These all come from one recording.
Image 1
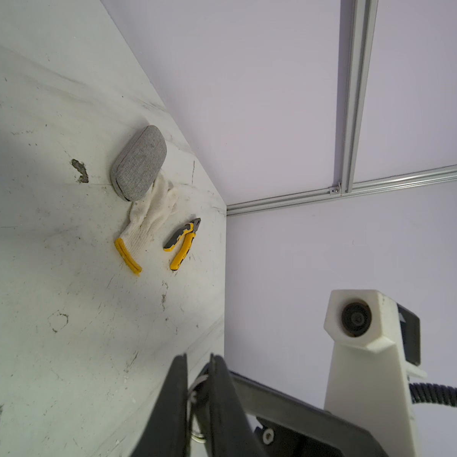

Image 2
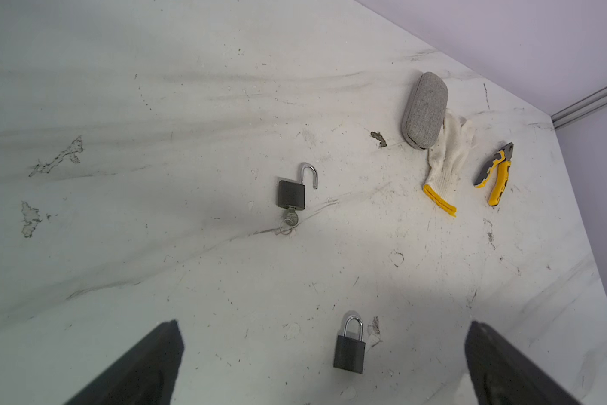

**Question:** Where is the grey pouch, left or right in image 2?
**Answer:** right

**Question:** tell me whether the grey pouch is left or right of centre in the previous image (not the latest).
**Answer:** left

